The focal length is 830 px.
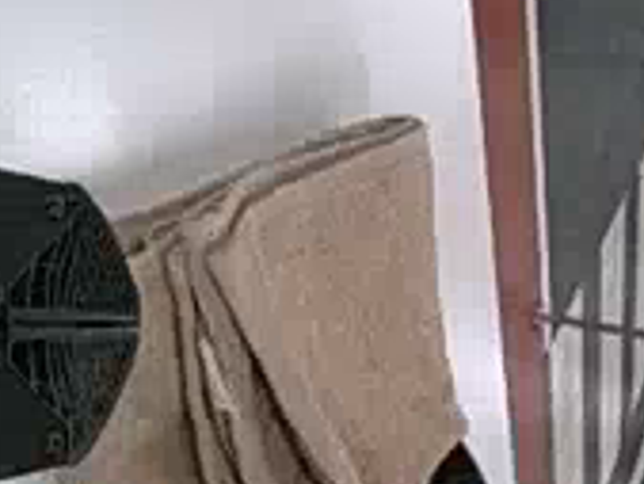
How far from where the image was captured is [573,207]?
155.52 inches

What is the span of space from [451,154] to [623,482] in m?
6.281

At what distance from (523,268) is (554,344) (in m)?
0.694

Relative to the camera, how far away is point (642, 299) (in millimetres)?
5755

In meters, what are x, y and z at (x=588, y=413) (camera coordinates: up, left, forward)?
(-1.034, -1.614, 4.786)

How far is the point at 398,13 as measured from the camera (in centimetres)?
46.1

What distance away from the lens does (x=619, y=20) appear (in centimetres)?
423.8

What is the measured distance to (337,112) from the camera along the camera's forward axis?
429 millimetres

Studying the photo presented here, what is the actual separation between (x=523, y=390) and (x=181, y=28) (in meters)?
3.600

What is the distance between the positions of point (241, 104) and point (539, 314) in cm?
342.3

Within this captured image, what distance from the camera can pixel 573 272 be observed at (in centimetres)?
409.4

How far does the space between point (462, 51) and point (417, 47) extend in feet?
0.203

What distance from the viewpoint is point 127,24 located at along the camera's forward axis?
0.315m

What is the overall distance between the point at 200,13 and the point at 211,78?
0.026m

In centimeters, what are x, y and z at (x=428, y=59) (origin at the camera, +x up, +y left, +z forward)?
(10.7, -6.4, 49.6)

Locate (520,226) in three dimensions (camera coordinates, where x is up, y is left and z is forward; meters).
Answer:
(0.062, -0.828, 3.392)

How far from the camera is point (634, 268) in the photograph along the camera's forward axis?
17.513 ft

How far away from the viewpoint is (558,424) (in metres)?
4.276
